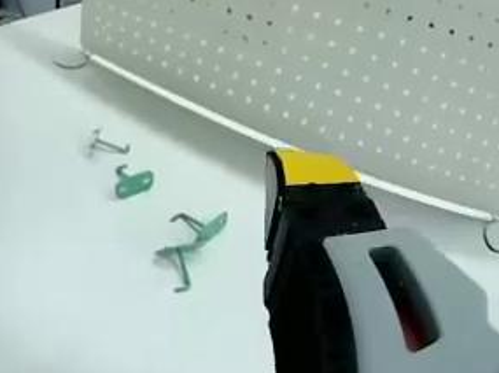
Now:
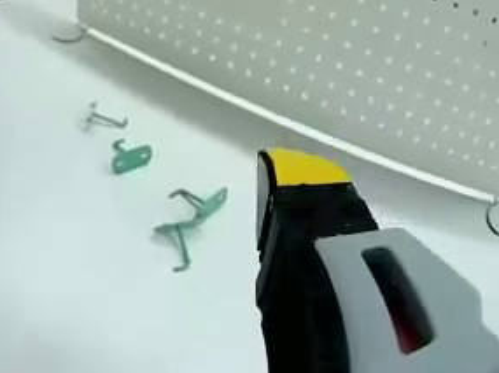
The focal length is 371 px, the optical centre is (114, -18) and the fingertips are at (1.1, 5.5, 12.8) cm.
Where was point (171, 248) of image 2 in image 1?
[172, 270]
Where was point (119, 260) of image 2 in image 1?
[120, 281]
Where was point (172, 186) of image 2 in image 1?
[173, 210]
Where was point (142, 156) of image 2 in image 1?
[144, 182]
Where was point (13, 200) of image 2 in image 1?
[16, 223]
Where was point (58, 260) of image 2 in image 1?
[61, 281]
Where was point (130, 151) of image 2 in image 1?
[132, 177]
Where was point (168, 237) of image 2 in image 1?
[169, 259]
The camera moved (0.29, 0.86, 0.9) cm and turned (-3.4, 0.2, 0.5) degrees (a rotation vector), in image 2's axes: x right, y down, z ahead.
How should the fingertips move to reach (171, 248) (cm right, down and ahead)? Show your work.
Match in image 1: (172, 270)
Lens distortion: too large to triangulate
Depth: about 24.3 cm
Right of the camera: about 4.6 cm
Down from the camera: about 21.6 cm
Offset = (right, down, depth) - fingertips = (4.6, 21.6, 24.3) - (1.1, 5.5, 12.8) = (3.5, 16.1, 11.5) cm
Between the fingers? no
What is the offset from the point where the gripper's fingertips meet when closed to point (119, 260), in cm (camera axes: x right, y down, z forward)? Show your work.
Match in image 1: (120, 281)
Lens distortion: too large to triangulate
Depth: about 23.2 cm
Right of the camera: about 0.4 cm
Down from the camera: about 21.8 cm
Offset = (right, down, depth) - fingertips = (0.4, 21.8, 23.2) - (1.1, 5.5, 12.8) = (-0.7, 16.3, 10.4) cm
Between the fingers? no
